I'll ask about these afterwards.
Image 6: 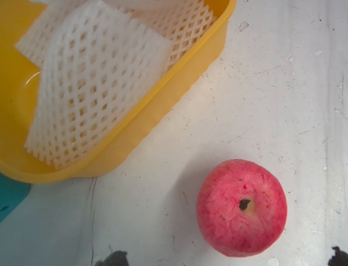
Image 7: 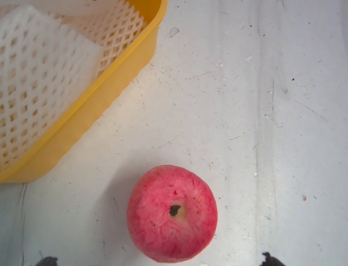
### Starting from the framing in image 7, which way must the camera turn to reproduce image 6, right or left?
left

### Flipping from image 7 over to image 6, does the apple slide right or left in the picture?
right

